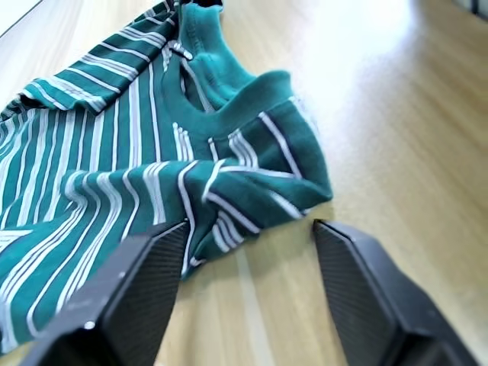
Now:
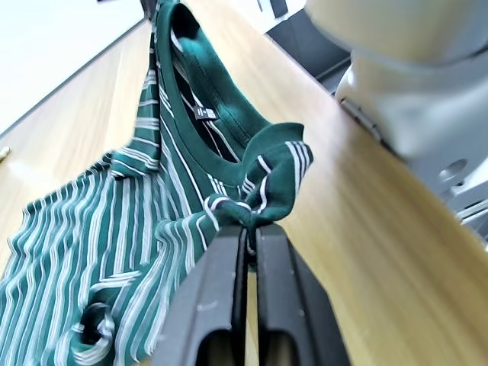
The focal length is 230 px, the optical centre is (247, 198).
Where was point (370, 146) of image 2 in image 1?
[452, 14]
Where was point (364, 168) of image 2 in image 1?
[447, 42]
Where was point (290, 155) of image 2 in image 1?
moved
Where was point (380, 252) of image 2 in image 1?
out of view
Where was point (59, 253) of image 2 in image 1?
out of view
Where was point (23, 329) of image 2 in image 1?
out of view
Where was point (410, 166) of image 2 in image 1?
out of view
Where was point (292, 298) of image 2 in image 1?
on the gripper
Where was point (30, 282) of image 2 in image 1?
out of view
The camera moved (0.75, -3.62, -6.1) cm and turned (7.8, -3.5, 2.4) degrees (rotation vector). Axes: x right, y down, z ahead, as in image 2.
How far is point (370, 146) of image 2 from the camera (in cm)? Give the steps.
Same point in image 1: (452, 14)
Lens distortion: too large to triangulate
Depth by eye ≈ 16.9 cm
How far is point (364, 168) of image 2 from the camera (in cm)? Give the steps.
Same point in image 1: (447, 42)
Lens distortion: small
Corrected for the turn = (447, 42) rotated by (-7.8, 3.5, -2.4) degrees = (449, 69)
Disparity in y = 69 - 168 = -99 px
Pixels from centre = 69 - 198 = -129 px
Depth = (focal length * move down - pixels from centre * move ahead) / disparity = (230 * (-3.62) - (-129) * (-6.1)) / (-99) = (-832.6 - 786.9) / (-99) = -1619.5 / (-99) = 16.4 cm
